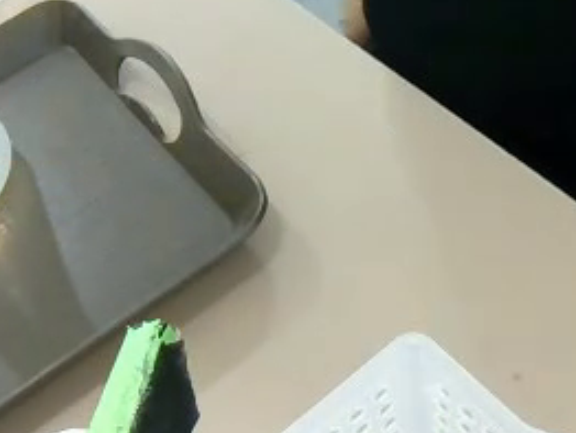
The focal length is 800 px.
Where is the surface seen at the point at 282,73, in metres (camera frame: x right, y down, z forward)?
(-0.004, -0.090, 0.497)

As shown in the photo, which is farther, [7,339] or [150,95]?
[150,95]

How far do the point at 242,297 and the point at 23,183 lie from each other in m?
0.169

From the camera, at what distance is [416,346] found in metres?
0.277

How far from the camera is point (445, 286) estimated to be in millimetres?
379

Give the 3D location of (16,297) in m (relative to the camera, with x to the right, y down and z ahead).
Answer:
(-0.148, 0.046, 0.417)

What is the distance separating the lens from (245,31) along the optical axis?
532 millimetres

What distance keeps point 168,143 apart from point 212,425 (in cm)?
17.6

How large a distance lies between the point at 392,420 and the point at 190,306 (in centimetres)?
13.7

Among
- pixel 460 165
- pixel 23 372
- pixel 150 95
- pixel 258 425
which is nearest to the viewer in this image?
pixel 258 425

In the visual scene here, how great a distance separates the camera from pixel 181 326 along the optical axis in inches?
15.47

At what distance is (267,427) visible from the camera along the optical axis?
35.1 centimetres

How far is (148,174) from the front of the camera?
0.456m

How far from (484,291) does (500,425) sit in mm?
124

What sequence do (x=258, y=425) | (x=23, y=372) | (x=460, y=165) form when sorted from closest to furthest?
1. (x=258, y=425)
2. (x=23, y=372)
3. (x=460, y=165)

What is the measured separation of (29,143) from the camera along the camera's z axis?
0.491 m

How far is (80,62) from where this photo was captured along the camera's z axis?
0.534m

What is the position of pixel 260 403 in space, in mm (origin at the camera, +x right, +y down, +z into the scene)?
(-14, 85, 359)

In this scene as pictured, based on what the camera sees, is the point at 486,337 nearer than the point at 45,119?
Yes

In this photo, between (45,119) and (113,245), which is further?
(45,119)

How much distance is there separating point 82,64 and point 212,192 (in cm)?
16.6

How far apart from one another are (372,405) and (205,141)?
0.196 metres

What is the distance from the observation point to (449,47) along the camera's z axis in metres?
0.484
